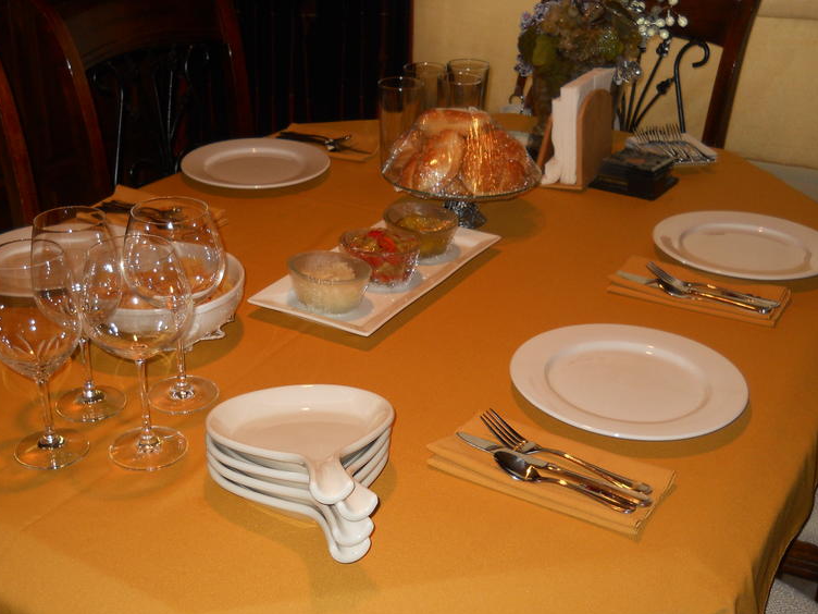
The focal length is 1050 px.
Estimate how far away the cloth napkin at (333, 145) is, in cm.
203.1
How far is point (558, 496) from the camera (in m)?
1.088
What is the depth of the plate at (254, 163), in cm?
189.1
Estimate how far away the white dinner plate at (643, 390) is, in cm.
122.2
